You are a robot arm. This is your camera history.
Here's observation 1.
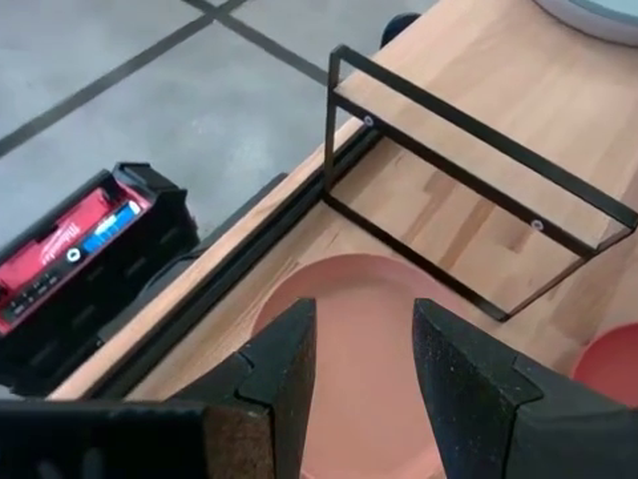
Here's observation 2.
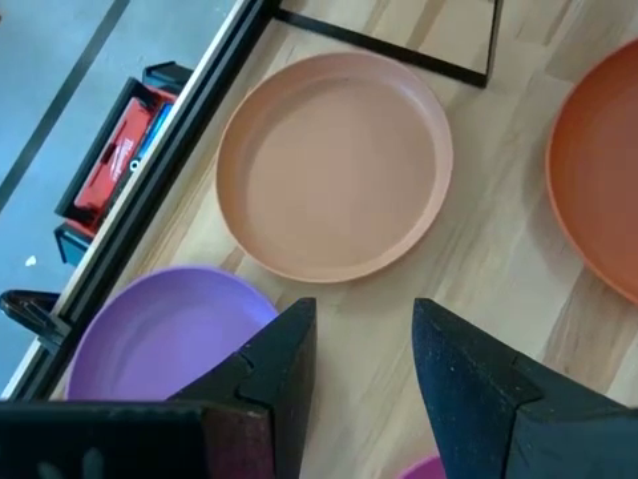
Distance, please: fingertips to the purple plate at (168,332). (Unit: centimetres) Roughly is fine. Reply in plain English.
Straight-line range from the fingertips to the purple plate at (168,332): 28 centimeters.
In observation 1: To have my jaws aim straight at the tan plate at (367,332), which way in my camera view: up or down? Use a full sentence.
To aim directly at the tan plate at (367,332), the end effector must shift, in its own camera frame, down.
